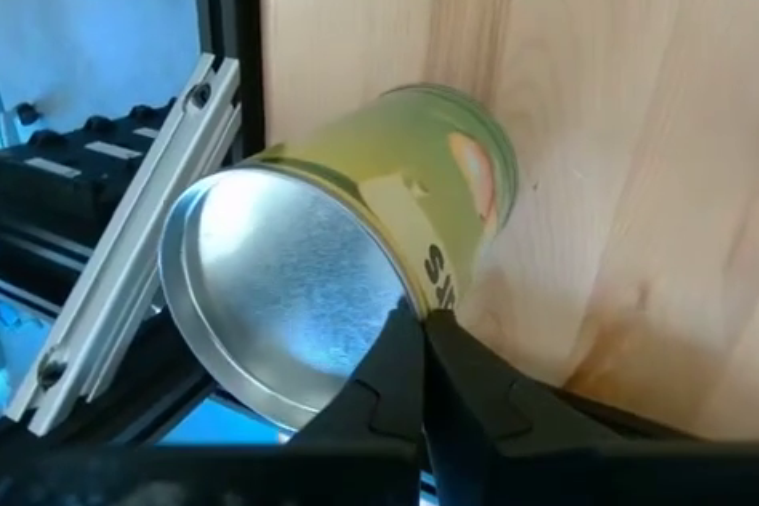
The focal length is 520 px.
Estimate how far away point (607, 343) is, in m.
0.185
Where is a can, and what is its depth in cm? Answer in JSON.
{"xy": [329, 237], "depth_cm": 11.3}
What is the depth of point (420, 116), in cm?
14.0
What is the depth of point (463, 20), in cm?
15.9
